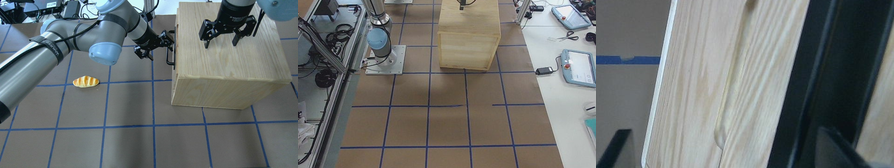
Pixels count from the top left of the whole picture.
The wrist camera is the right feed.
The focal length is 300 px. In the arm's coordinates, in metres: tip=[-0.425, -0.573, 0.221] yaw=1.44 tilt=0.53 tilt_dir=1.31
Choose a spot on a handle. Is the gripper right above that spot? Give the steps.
Handle: pixel (828, 71)
Going straight down, the gripper lands at: (619, 53)
Gap right in the image ≈ 0.035 m
Gap up in the image ≈ 0.038 m (as if seen from straight overhead; perspective puts the point's pixel below the landing spot)
Image right, in the arm's axes = (cos(yaw), sin(yaw)) = (cos(1.44), sin(1.44)) = (0.130, 0.991)
Image up, in the arm's axes = (-sin(yaw), cos(yaw)) = (-0.991, 0.130)
Move = gap right × image right + gap up × image up = 0.035 × (0.130, 0.991) + 0.038 × (-0.991, 0.130) = (-0.033, 0.040) m
New position = tip + move = (-0.425, -0.573) + (-0.033, 0.040) = (-0.458, -0.533) m
Distance to move = √((-0.033)² + 0.040²) = 0.052 m
Lined up (within 0.02 m)? 0.052 ≥ 0.02, so no
